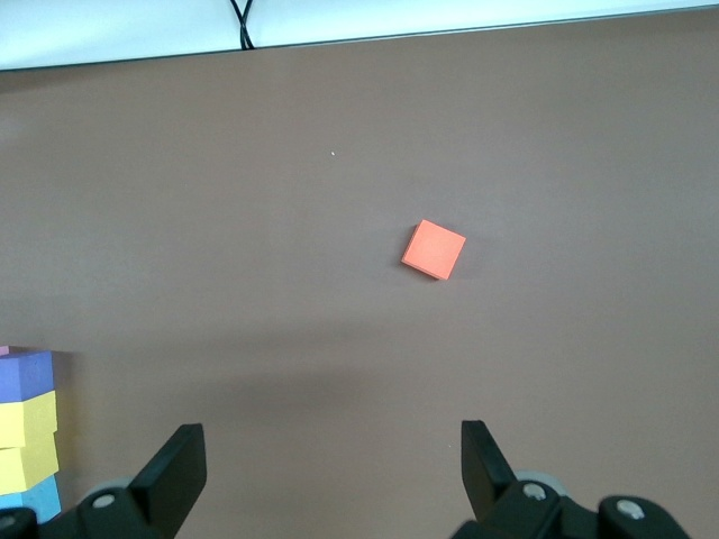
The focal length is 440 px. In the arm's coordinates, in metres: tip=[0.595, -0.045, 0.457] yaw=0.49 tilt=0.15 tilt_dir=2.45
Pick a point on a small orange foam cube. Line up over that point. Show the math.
Small orange foam cube: at (435, 246)
Going straight down, the gripper lands at: (370, 319)
Gap right in the image ≈ 0.087 m
Gap up in the image ≈ 0.100 m
Image right, in the arm's axes = (cos(yaw), sin(yaw)) = (cos(0.49), sin(0.49)) = (0.882, 0.471)
Image up, in the arm's axes = (-sin(yaw), cos(yaw)) = (-0.471, 0.882)
Move = gap right · image right + gap up · image up = 0.087 · (0.882, 0.471) + 0.100 · (-0.471, 0.882) = (0.030, 0.129) m
Target = tip + move = (0.595, -0.045) + (0.030, 0.129) = (0.625, 0.084) m
Length of the move = √(0.030² + 0.129²) = 0.132 m
Lined up before moving (within 0.02 m)? 0.132 ≥ 0.02, so no
